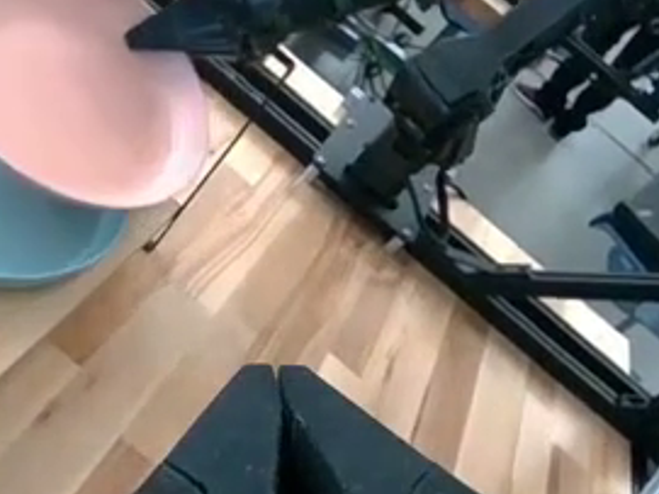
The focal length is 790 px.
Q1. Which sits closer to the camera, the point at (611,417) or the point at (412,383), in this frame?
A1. the point at (412,383)

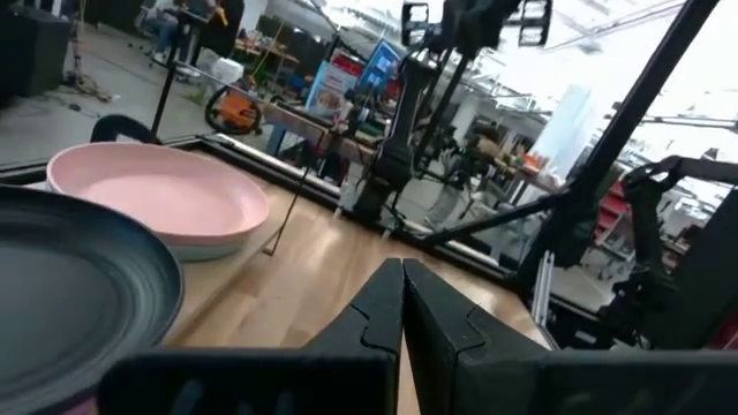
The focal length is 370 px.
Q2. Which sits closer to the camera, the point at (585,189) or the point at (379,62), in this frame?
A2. the point at (585,189)

